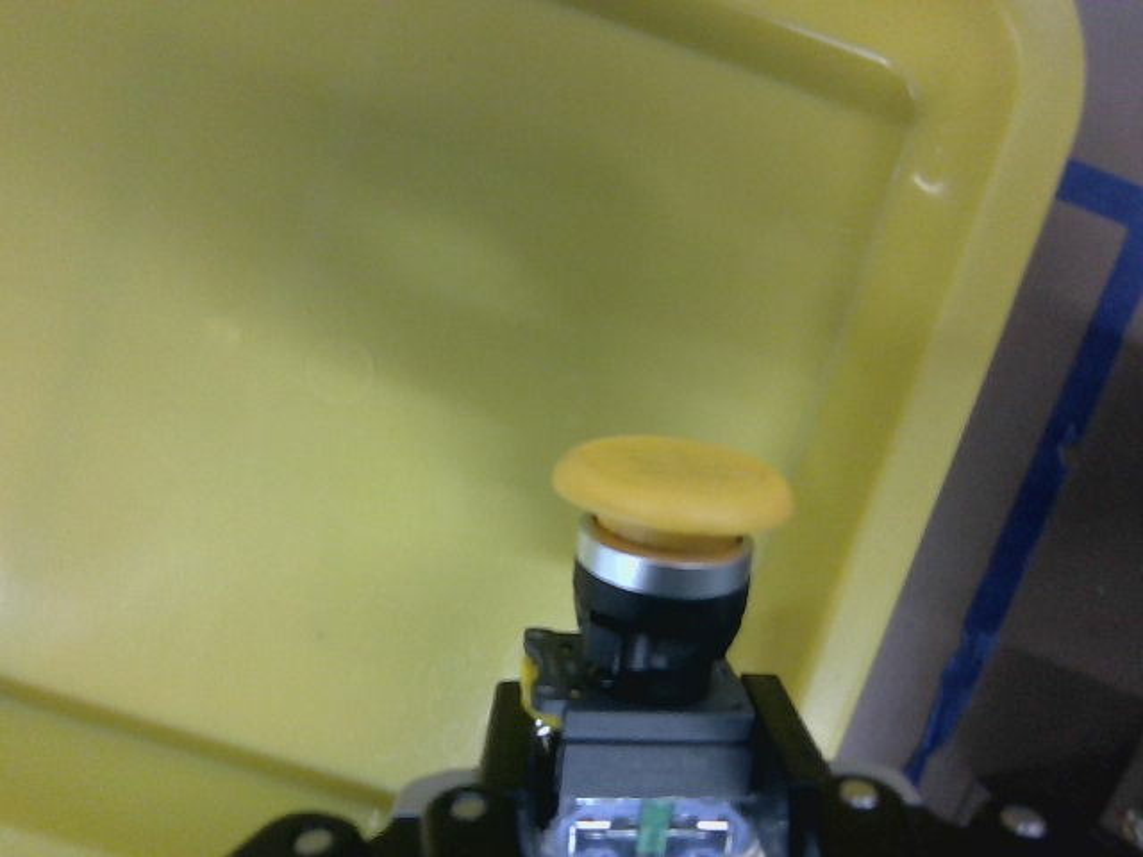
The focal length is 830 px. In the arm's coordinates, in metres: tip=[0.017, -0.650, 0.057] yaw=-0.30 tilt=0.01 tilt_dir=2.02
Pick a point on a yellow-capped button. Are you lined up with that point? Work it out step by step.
Yellow-capped button: at (670, 493)
Where the gripper would land: (623, 628)
Gap right in the image ≈ 0.005 m
Gap up in the image ≈ 0.049 m
Image right, in the arm's axes = (cos(yaw), sin(yaw)) = (cos(-0.30), sin(-0.30)) = (0.955, -0.296)
Image up, in the arm's axes = (-sin(yaw), cos(yaw)) = (0.296, 0.955)
Move = gap right × image right + gap up × image up = 0.005 × (0.955, -0.296) + 0.049 × (0.296, 0.955) = (0.019, 0.045) m
New position = tip + move = (0.017, -0.650) + (0.019, 0.045) = (0.036, -0.605) m
Length of the move = √(0.019² + 0.045²) = 0.049 m
Lined up (within 0.02 m)? 0.049 ≥ 0.02, so no
